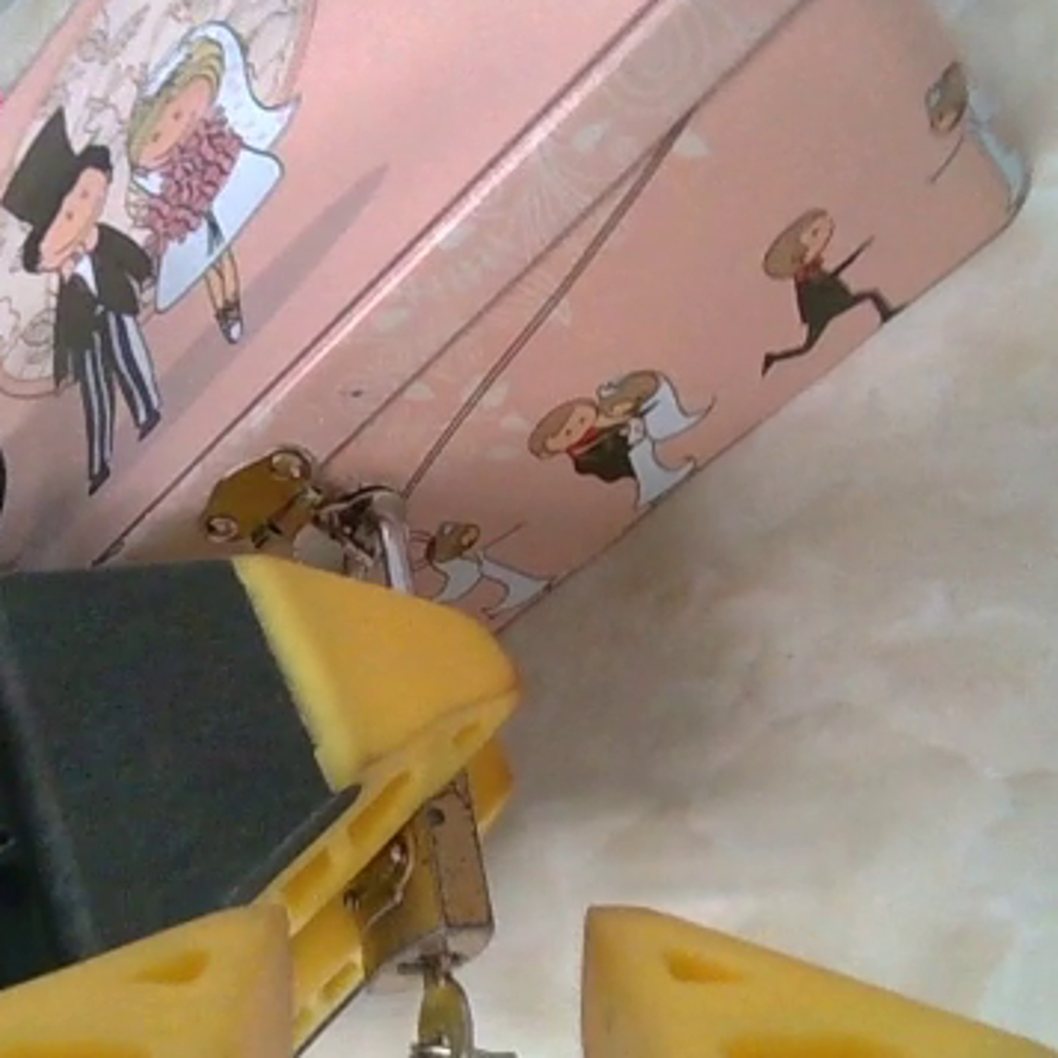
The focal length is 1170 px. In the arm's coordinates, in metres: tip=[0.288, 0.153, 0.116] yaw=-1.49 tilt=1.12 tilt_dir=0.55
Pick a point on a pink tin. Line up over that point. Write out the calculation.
Pink tin: at (472, 149)
Spot straight below the gripper: (944, 1033)
Offset right in the image ≈ -0.008 m
Offset up in the image ≈ 0.109 m
Image right, in the arm's axes = (cos(yaw), sin(yaw)) = (cos(-1.49), sin(-1.49)) = (0.081, -0.997)
Image up, in the arm's axes = (-sin(yaw), cos(yaw)) = (0.997, 0.081)
Move = offset right × image right + offset up × image up = -0.008 × (0.081, -0.997) + 0.109 × (0.997, 0.081) = (0.108, 0.017) m
New position = tip + move = (0.288, 0.153) + (0.108, 0.017) = (0.396, 0.170) m
Distance to move = √(0.108² + 0.017²) = 0.109 m
Lined up already (within 0.02 m)? 0.109 ≥ 0.02, so no
